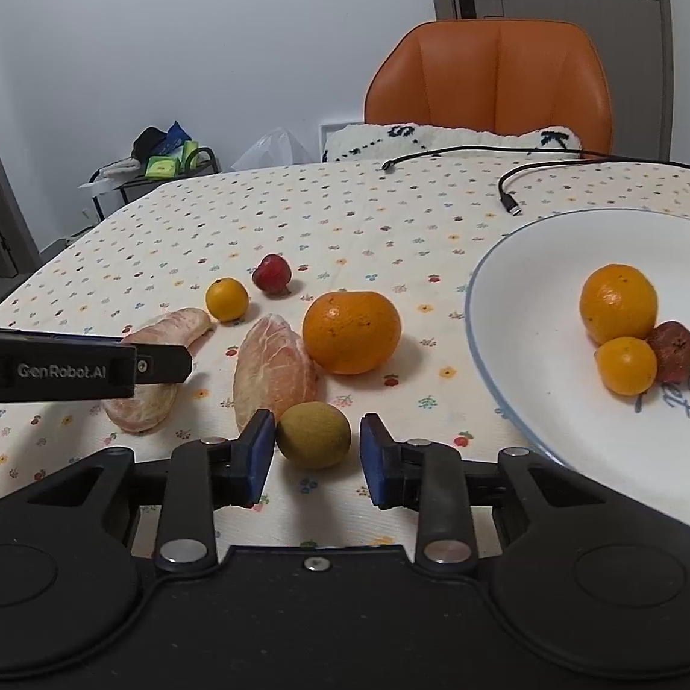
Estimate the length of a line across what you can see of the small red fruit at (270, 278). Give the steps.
Real size ~ 2.3 cm
Endpoints: (261, 291), (285, 260)
Size in the image = sqrt((285 - 261)**2 + (291 - 260)**2) = 39 px
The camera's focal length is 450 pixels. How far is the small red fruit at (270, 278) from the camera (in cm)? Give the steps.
Distance from the camera = focal length * real size / size in the image = 450 * 2.3 / 39 = 26.5 cm
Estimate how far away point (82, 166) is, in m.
2.130
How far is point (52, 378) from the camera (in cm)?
12.3
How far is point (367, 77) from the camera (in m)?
1.503
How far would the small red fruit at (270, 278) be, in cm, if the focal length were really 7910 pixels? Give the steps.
Distance from the camera = focal length * real size / size in the image = 7910 * 2.3 / 39 = 466.5 cm
